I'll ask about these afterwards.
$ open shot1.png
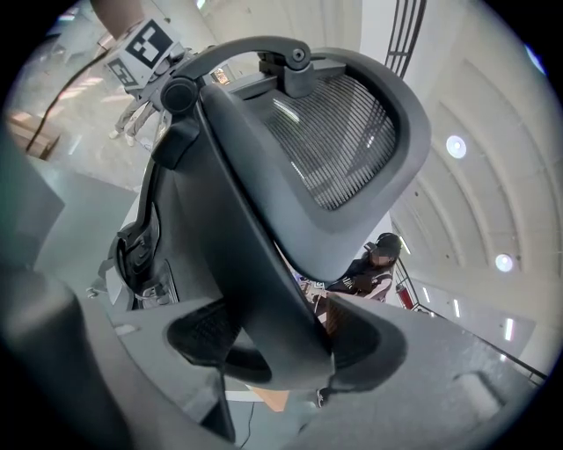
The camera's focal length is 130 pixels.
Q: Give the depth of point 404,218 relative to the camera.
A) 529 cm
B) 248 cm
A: A
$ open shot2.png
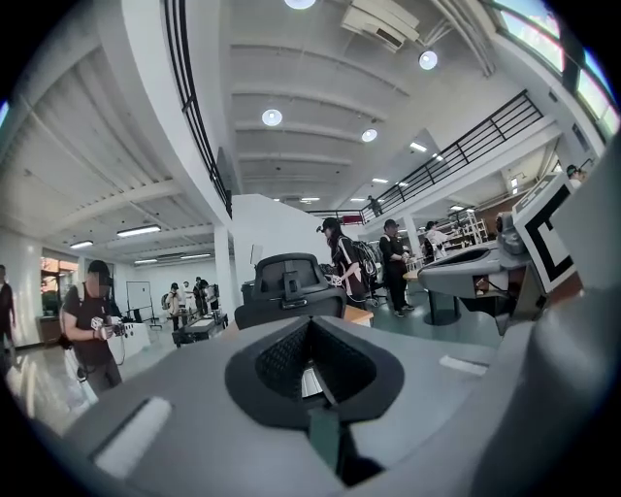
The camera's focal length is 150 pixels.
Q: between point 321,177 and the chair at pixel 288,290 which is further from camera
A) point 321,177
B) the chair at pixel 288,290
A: A
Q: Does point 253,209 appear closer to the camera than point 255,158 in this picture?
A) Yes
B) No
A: A
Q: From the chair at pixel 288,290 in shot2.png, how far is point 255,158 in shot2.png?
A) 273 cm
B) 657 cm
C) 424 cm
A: B
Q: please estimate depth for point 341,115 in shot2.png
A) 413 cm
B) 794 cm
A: A
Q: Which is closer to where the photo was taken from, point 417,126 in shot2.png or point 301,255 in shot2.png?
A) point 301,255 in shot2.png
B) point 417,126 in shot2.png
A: A
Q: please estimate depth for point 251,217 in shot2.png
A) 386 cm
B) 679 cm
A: A
